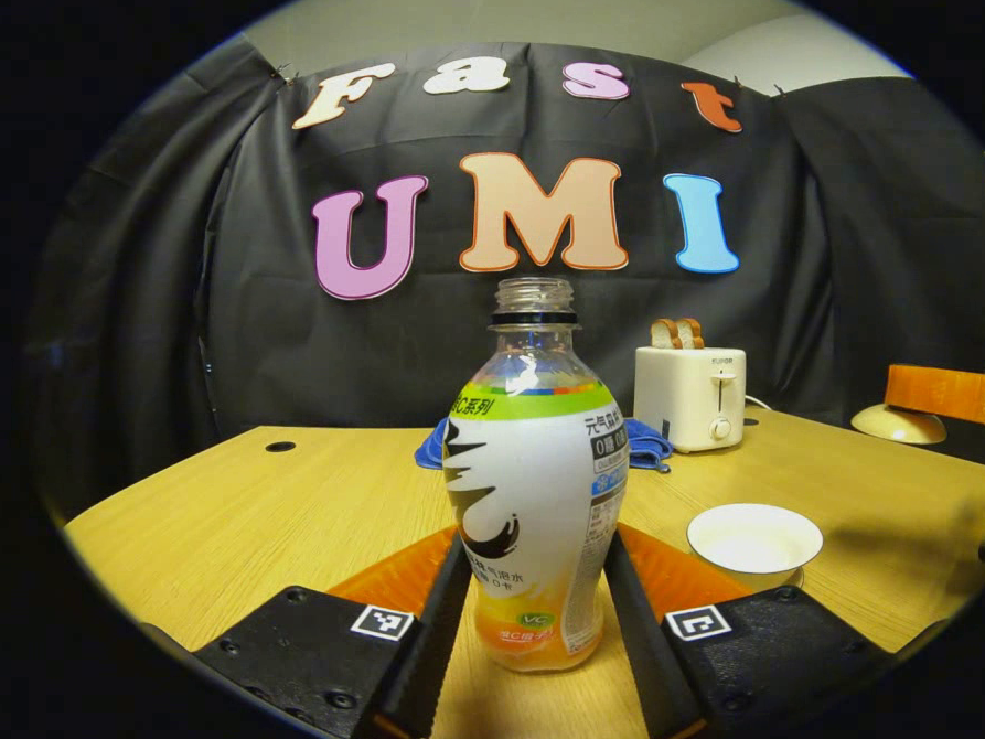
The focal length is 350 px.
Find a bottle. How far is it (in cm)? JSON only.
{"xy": [537, 438], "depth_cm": 8.9}
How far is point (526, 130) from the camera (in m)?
0.636
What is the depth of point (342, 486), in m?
0.338
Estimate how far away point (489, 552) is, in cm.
9.6
